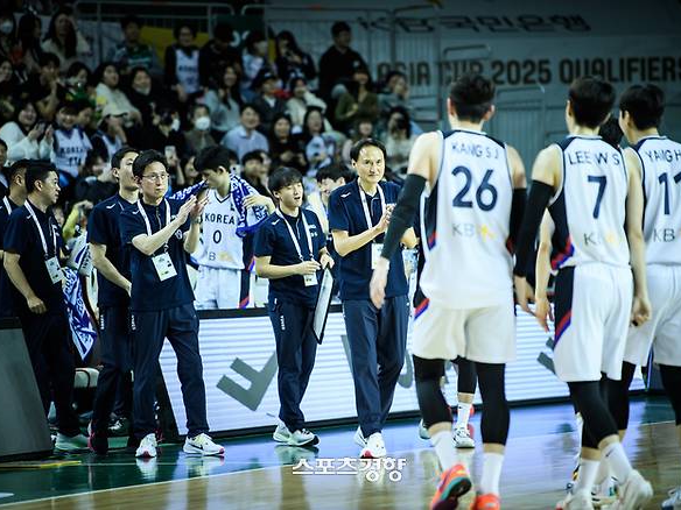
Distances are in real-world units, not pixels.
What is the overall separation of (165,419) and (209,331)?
0.96m

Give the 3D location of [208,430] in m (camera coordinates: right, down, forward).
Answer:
(-0.98, 1.29, 17.96)

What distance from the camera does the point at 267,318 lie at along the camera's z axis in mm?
20737

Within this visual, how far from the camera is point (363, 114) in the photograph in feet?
114

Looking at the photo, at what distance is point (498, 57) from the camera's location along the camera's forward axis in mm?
39709

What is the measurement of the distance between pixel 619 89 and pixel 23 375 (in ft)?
77.7

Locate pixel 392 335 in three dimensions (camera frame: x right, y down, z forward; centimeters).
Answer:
(38, 59, 1761)

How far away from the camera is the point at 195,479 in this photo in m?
15.4

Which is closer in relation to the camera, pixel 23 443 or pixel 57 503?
pixel 57 503

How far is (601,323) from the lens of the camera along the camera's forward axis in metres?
12.1

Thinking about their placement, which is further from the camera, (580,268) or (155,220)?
(155,220)

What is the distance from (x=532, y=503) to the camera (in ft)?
42.2

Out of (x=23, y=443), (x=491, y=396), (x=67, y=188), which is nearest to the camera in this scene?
(x=491, y=396)

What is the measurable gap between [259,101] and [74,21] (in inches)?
114

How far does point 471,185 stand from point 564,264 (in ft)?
2.10

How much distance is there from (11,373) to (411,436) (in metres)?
3.61

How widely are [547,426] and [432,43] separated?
19.0 meters

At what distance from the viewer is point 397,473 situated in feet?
50.0

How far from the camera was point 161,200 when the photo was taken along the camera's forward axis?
1807cm

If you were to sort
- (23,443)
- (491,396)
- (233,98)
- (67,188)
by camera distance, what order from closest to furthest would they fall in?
(491,396)
(23,443)
(67,188)
(233,98)

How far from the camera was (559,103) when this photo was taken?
3936 centimetres

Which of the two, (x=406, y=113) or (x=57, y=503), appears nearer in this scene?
(x=57, y=503)

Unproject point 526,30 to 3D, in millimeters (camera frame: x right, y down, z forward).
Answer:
(3072, -3708, 40207)
